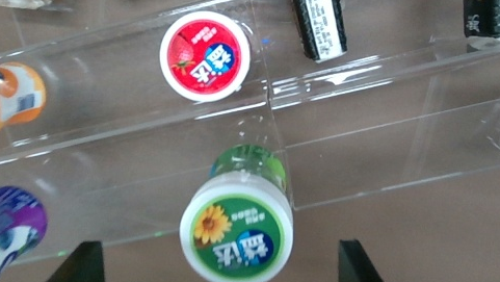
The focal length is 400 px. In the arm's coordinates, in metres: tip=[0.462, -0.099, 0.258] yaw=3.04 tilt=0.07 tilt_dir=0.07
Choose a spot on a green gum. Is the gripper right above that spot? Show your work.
Green gum: pixel (236, 229)
Spot straight below the gripper: (234, 210)
Gap right in the picture ≈ 0.000 m
Gap up in the picture ≈ -0.009 m
Picture right, in the arm's axes = (cos(yaw), sin(yaw)) = (cos(3.04), sin(3.04)) = (-0.995, 0.101)
Picture up, in the arm's axes = (-sin(yaw), cos(yaw)) = (-0.101, -0.995)
Move = gap right × picture right + gap up × picture up = 0.000 × (-0.995, 0.101) + (-0.009) × (-0.101, -0.995) = (0.001, 0.009) m
Goal = tip + move = (0.462, -0.099) + (0.001, 0.009) = (0.463, -0.090) m
Length of the move = √(0.001² + 0.009²) = 0.009 m
Lined up (within 0.02 m)? 0.009 < 0.02, so yes
